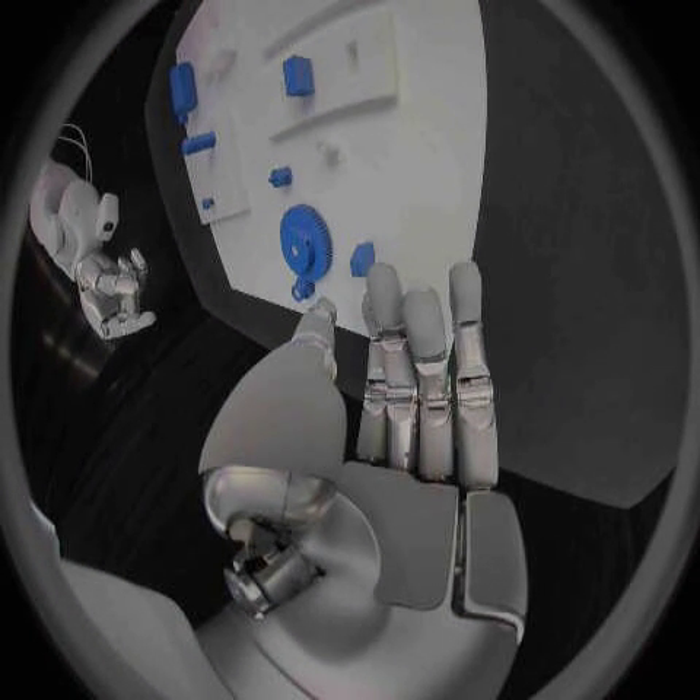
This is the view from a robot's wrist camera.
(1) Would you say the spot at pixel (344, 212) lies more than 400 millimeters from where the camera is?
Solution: no
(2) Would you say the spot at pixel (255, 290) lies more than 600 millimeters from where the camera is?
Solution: no
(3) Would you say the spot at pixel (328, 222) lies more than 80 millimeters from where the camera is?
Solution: yes
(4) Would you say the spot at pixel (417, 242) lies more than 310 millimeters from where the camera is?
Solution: no
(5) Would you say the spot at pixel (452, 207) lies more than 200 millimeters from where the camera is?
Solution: no
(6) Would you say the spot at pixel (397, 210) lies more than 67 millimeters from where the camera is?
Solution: yes
